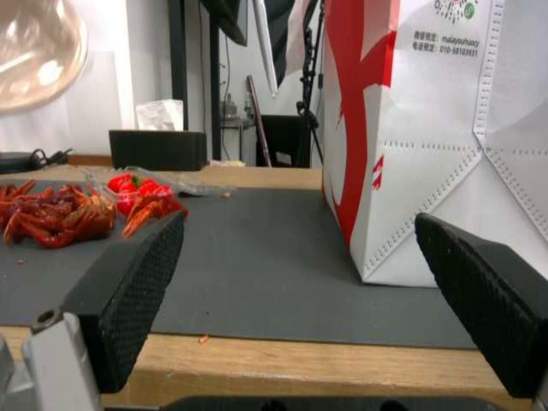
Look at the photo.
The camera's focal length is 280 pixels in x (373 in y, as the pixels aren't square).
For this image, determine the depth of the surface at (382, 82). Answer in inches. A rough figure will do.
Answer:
9
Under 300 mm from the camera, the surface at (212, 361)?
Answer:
yes
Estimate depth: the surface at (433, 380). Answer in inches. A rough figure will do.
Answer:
6
